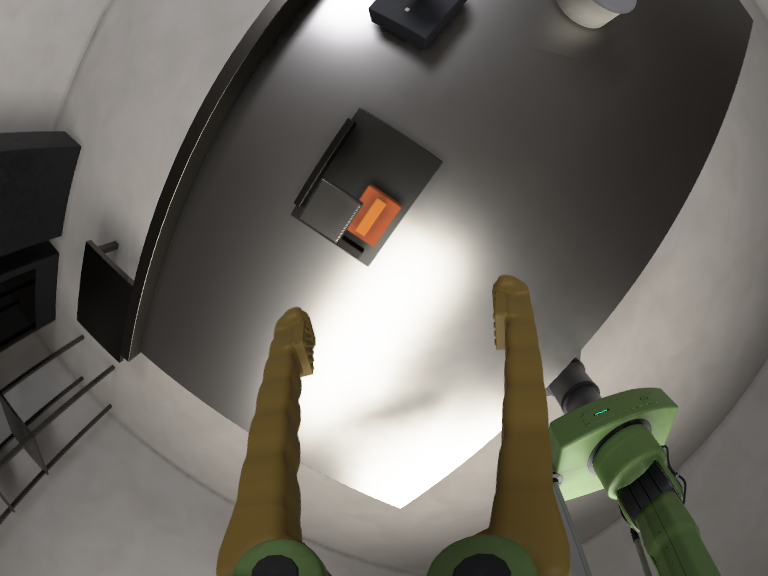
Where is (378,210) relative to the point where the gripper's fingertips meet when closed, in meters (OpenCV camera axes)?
(-0.017, -0.118, 0.262)

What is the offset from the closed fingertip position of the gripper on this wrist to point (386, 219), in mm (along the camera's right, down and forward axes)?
(-6, -108, 273)

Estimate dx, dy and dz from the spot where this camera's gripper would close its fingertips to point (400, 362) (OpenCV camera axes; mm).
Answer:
(21, 121, 403)

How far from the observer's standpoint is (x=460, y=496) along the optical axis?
194.0 centimetres

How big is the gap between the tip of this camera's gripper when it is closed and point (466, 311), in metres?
0.39

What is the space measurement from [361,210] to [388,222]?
41mm

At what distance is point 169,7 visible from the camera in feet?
3.44

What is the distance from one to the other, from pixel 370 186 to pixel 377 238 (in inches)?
2.90

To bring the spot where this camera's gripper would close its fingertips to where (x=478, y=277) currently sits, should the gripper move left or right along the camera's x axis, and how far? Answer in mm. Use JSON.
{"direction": "right", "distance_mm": 145}

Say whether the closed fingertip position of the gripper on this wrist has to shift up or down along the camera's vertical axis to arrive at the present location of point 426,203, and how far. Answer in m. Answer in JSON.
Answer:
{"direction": "up", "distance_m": 0.142}

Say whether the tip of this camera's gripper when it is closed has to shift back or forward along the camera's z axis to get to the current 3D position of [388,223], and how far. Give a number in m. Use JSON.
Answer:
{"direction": "forward", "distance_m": 0.275}

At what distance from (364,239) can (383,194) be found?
0.226 feet

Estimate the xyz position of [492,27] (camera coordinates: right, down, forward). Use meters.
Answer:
(0.172, -0.413, 0.382)

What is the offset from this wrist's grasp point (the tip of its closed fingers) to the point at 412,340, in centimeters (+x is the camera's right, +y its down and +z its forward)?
(4.0, 7.8, 38.8)

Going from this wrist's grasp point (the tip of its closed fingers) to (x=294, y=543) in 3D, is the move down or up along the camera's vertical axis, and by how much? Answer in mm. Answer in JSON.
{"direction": "down", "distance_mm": 35}

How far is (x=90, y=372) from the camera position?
1907 mm

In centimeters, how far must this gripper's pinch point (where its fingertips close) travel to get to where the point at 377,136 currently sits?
36.2

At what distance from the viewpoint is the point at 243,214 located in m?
0.51

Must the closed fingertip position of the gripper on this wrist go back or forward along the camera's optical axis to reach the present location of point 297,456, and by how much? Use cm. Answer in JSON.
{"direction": "back", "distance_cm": 8.6}

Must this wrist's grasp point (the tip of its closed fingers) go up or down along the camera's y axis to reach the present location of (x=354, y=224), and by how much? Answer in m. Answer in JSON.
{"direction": "up", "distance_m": 0.102}
